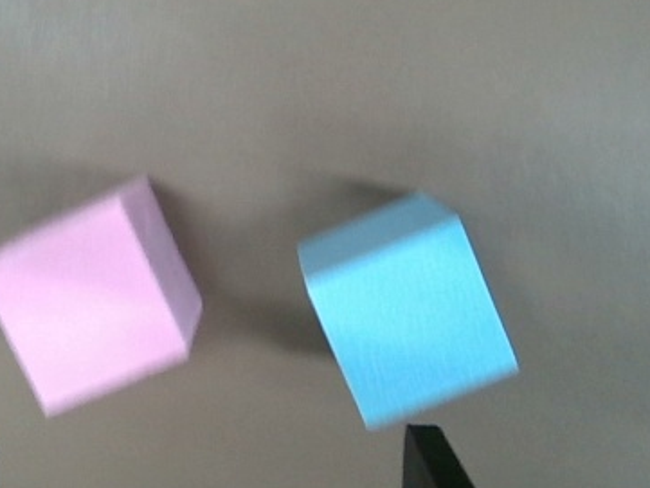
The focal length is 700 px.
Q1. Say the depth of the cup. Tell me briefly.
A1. I can't tell, because I don't see any cup.

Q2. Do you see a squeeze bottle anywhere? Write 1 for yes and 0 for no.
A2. 0

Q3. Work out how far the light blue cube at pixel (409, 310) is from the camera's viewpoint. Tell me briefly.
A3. The distance from the camera to the light blue cube at pixel (409, 310) is 257 mm.

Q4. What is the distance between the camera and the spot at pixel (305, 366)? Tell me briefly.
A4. From the viewpoint of this photo, the spot at pixel (305, 366) is 324 mm away.

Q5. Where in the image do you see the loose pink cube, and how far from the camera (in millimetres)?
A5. (90, 296), 248 mm

